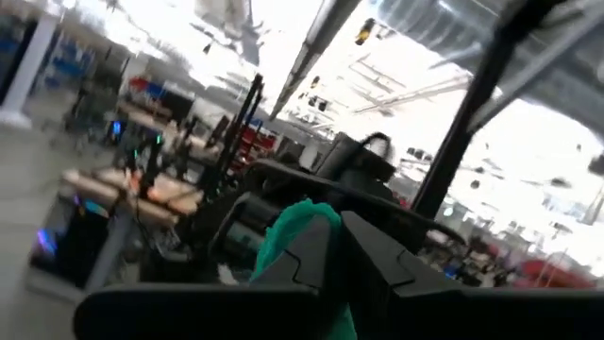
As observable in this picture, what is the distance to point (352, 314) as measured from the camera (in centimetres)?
8.4

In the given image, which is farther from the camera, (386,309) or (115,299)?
(386,309)

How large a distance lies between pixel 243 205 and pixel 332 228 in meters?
0.142

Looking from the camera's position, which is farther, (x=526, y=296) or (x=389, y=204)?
(x=389, y=204)

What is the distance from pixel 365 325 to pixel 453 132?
0.492m

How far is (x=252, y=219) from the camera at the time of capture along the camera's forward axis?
0.220 meters

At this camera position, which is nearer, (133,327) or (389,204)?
(133,327)

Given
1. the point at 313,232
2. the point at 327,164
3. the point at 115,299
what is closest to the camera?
the point at 115,299

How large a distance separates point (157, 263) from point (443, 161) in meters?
0.488

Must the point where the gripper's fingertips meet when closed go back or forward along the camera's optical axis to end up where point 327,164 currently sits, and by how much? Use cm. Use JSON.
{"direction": "forward", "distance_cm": 17.4}

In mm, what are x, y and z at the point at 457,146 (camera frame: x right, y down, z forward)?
(247, -41, 490)

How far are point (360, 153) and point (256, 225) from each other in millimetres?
117

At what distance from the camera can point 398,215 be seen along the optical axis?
0.780 ft

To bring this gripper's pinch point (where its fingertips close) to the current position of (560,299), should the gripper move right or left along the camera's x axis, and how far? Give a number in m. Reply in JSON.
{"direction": "right", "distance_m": 0.019}

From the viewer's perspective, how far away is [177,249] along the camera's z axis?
50.4 cm

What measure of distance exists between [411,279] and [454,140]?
0.492m

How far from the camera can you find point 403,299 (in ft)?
0.172

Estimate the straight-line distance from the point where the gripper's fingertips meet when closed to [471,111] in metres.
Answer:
0.472

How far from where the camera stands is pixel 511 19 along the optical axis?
0.475m

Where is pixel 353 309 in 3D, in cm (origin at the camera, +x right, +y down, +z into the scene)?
(1.3, 3.7, 8.2)

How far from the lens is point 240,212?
22.1 centimetres

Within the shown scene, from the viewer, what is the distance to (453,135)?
495 mm

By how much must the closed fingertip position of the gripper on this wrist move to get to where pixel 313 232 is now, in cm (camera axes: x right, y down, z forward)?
(-0.7, -0.2, -2.5)

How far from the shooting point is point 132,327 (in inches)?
1.37

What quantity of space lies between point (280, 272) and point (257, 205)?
0.166m

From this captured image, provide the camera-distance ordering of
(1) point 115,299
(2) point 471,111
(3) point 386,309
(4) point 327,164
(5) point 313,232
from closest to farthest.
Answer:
(1) point 115,299 < (3) point 386,309 < (5) point 313,232 < (4) point 327,164 < (2) point 471,111

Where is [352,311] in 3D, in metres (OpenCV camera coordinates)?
(0.013, 0.038, 0.084)
